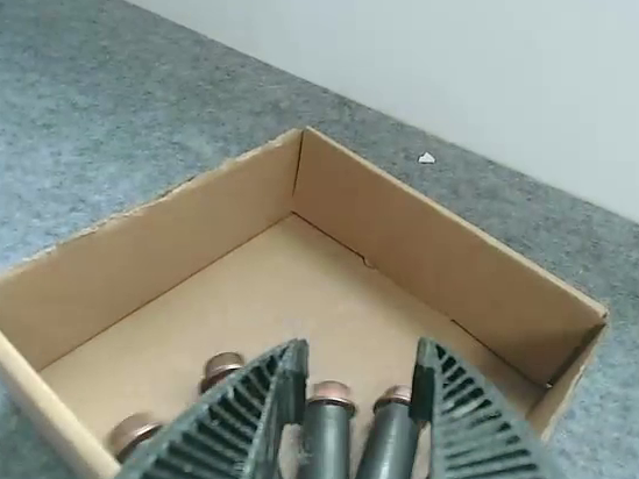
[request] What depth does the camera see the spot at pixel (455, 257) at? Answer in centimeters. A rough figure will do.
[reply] It's about 22cm away.
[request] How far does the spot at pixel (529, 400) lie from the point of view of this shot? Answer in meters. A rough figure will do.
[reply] It's 0.21m away.
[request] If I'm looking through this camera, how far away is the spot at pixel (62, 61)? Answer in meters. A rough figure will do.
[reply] 0.36m.
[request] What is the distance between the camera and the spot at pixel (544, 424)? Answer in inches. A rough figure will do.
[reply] Around 6in.
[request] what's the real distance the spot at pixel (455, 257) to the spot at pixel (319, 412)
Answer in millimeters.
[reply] I'd say 84mm.
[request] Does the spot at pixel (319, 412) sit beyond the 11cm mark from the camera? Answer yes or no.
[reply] Yes.
